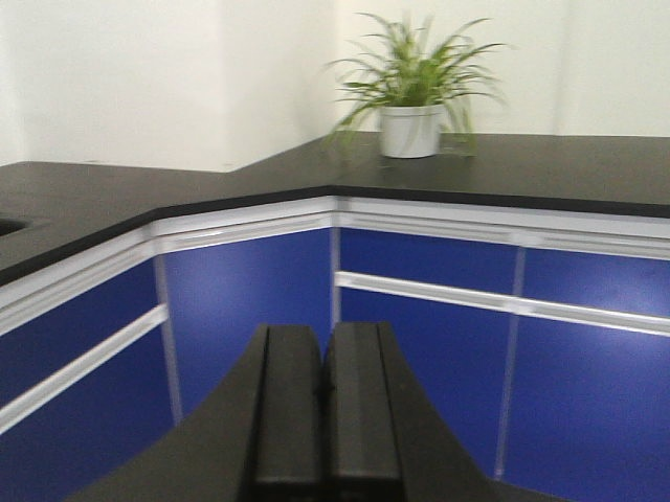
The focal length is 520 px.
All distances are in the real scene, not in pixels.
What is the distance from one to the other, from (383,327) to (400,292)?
105.8cm

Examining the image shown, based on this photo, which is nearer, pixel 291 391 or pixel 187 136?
pixel 291 391

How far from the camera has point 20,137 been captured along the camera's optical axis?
1446 millimetres

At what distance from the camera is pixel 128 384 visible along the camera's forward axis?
955 mm

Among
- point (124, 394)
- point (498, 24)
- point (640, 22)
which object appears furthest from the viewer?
point (498, 24)

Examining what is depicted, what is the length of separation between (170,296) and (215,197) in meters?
0.23

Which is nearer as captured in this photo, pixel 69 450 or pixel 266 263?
pixel 69 450

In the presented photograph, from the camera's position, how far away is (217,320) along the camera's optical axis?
1.12m

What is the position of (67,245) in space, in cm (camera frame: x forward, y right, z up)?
(80.6, -39.7, -2.6)

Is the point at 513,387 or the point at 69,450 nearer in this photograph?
the point at 69,450

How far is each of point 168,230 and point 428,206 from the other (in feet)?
1.72

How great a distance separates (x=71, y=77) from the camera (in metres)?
1.33

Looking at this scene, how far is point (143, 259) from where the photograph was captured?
3.260 ft

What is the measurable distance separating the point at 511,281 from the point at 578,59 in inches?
32.06

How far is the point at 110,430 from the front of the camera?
0.92 meters

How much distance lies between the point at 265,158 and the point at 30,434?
2.794ft

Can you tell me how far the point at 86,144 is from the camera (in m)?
1.39

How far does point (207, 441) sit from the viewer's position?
0.08 m

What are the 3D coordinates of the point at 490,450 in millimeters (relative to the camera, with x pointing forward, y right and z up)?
(1178, 373, -501)

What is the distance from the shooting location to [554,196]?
94.9 cm

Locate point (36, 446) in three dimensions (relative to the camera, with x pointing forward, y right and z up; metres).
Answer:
(0.763, -0.422, -0.319)

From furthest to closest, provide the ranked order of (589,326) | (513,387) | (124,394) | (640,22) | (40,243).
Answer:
(640,22)
(513,387)
(589,326)
(124,394)
(40,243)

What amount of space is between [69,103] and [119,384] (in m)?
0.80
